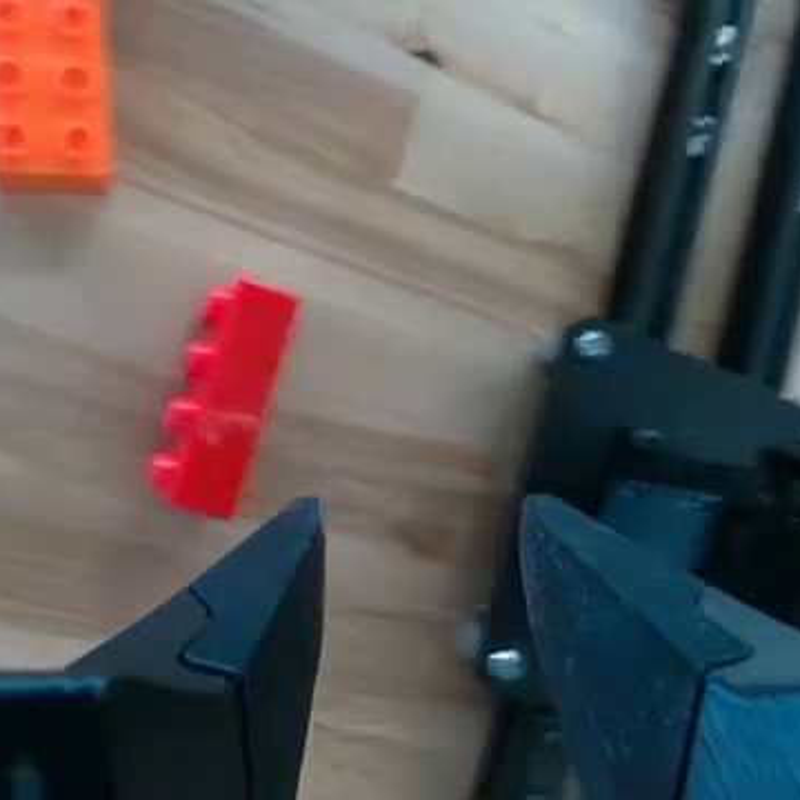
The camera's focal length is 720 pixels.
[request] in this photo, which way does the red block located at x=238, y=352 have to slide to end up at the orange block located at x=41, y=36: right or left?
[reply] left
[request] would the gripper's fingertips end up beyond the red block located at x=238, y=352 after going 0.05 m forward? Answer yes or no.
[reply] No
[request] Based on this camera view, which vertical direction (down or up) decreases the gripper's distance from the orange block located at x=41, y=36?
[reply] up
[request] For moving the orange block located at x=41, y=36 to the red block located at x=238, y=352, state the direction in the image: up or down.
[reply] down
